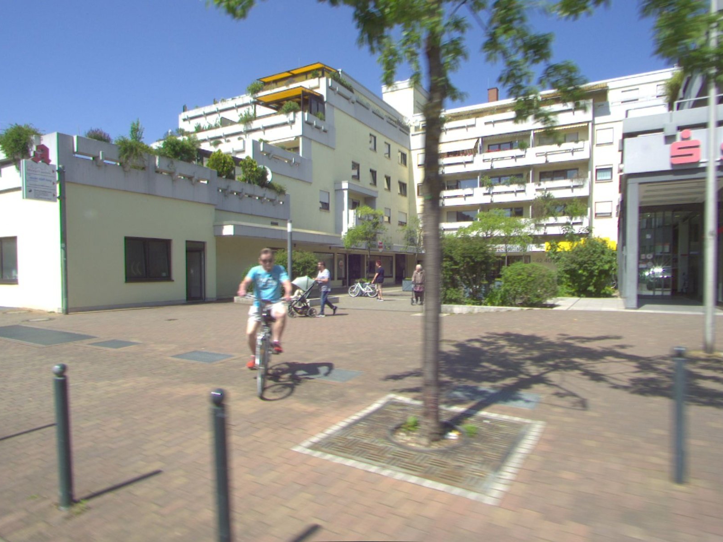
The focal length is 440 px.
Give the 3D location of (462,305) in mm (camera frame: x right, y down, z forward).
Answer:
(3250, 1053, 14184)

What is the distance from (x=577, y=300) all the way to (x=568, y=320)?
6.41 m

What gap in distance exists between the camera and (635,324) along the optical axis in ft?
31.3

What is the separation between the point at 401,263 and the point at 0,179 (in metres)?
33.0

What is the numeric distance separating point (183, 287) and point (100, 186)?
15.1ft

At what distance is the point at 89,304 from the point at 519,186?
31.1m

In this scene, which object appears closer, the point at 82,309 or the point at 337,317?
the point at 337,317

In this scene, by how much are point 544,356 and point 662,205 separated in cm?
1202

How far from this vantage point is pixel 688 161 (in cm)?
1099

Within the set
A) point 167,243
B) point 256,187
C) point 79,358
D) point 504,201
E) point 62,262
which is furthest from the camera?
point 504,201

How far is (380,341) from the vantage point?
839 centimetres

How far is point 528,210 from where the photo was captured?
36918 millimetres

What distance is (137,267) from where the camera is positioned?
626 inches

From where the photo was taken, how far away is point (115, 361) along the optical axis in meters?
7.00

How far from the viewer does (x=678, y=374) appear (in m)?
5.66

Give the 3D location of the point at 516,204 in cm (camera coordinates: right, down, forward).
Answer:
(1308, -535, 3739)

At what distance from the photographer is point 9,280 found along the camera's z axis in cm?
1530

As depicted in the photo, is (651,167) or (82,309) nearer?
(651,167)

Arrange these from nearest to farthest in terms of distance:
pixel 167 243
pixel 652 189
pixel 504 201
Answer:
pixel 652 189 < pixel 167 243 < pixel 504 201

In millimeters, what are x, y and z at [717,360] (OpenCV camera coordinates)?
(5024, 1216, 6194)

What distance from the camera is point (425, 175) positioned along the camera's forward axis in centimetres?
365

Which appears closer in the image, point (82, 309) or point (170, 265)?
point (82, 309)

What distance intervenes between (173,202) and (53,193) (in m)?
4.38
